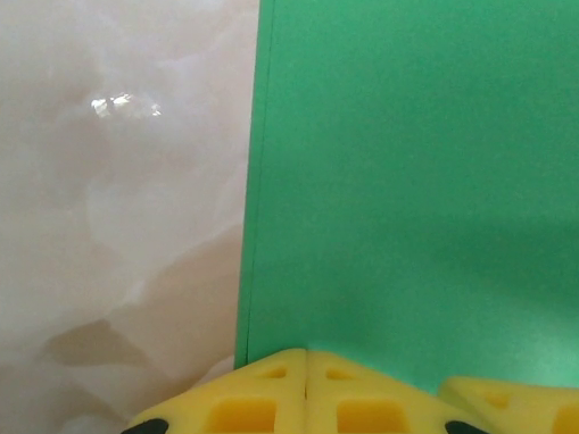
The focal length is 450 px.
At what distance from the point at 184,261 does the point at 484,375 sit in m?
0.07

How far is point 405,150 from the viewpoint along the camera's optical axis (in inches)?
2.95

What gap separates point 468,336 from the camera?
0.294 ft

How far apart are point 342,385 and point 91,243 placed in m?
0.05

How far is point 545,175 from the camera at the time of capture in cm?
8.0

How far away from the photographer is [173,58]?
0.211 feet

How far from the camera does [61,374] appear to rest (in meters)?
0.07

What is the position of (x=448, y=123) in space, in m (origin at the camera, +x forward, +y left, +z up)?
(0.074, -0.027, 0.016)

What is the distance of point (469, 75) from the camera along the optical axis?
7.2cm

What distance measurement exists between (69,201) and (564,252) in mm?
89

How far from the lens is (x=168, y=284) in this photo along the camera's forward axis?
7.3cm

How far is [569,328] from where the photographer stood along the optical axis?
0.09 metres

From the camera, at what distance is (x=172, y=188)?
69 millimetres

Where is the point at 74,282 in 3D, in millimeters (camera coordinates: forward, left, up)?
(65, 31, -9)

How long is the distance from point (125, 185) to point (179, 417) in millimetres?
34

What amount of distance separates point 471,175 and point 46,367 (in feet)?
0.24

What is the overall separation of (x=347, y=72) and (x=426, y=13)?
0.050 ft

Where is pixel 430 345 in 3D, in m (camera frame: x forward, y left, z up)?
(0.089, -0.028, -0.026)
